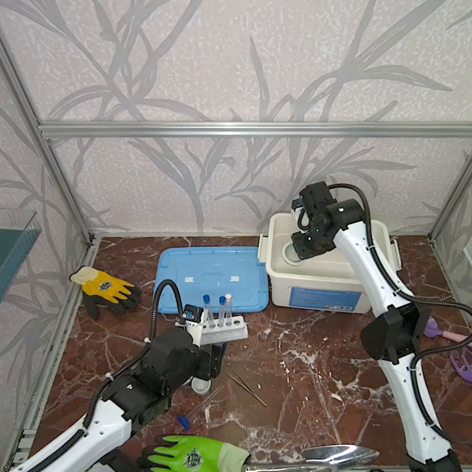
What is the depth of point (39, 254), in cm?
102.1
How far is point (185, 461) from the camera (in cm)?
77.8
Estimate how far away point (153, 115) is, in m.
0.965
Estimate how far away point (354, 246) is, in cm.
68.4
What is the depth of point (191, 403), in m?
0.887
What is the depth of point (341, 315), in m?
1.041
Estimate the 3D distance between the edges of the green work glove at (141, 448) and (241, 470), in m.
0.229
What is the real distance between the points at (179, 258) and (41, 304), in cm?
42.0
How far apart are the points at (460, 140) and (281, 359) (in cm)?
79.0
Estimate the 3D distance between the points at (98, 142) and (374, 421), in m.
1.025
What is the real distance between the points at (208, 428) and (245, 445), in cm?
9.3
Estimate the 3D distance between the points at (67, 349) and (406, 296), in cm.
85.5
